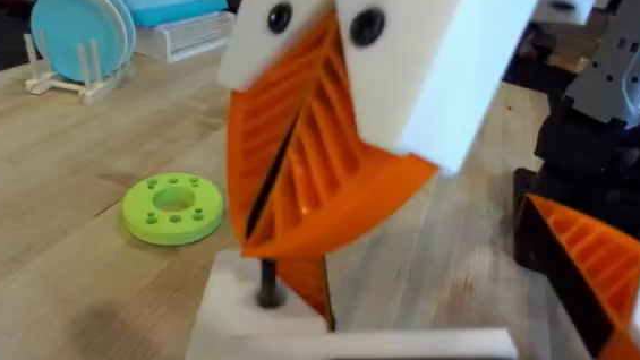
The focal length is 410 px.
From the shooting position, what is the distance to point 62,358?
0.274 meters

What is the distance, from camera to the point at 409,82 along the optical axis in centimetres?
10.8

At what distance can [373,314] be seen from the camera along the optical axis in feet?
1.122

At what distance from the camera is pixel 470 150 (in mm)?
611

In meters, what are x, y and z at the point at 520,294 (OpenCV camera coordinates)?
(0.190, 0.109, 0.386)

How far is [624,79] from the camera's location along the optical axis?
367 millimetres

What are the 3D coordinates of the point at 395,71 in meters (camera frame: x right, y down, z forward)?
(0.020, -0.029, 0.111)

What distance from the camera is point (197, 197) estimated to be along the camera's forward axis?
39.7 cm

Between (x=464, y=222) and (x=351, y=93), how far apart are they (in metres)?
0.386

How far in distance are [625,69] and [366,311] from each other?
31.4cm

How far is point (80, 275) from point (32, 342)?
6.0 centimetres

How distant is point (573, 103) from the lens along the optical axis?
405 millimetres

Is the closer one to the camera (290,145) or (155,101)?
(290,145)

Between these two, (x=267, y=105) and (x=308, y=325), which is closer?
(x=308, y=325)

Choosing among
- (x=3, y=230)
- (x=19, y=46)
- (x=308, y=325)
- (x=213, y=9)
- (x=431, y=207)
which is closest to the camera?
(x=308, y=325)

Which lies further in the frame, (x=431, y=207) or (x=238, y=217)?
(x=431, y=207)

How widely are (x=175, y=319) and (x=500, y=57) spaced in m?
0.288

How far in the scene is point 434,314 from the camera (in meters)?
0.352

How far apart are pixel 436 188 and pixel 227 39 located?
0.516 meters

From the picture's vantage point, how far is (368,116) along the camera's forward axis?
0.377 feet

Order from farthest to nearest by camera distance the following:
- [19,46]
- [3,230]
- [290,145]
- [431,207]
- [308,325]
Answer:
[19,46]
[431,207]
[3,230]
[290,145]
[308,325]

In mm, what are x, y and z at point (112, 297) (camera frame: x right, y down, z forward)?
(-159, 90, 317)

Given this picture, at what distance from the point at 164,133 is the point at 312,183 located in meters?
0.431
